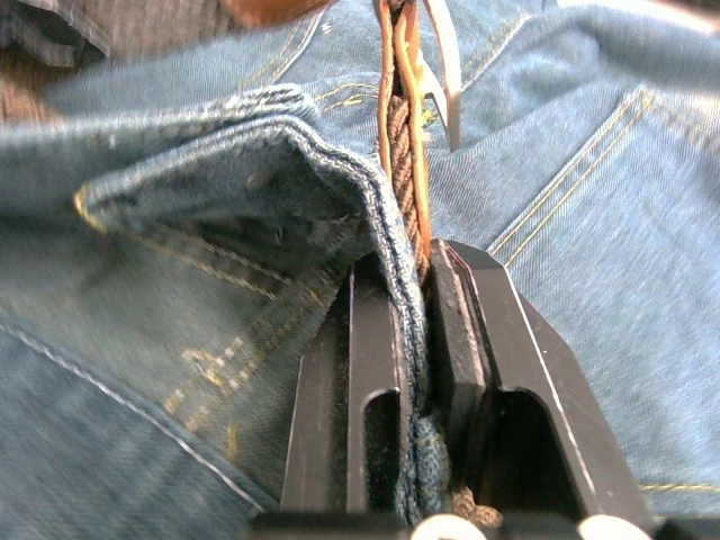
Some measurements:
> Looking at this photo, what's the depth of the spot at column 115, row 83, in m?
0.186m.
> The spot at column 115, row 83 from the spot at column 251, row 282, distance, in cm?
13.4cm.
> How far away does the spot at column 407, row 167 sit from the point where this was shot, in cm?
7.7cm.
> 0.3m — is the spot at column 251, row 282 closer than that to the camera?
Yep.
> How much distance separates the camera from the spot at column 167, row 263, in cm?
10.9cm.
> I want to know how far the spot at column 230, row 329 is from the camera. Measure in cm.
10.3cm.
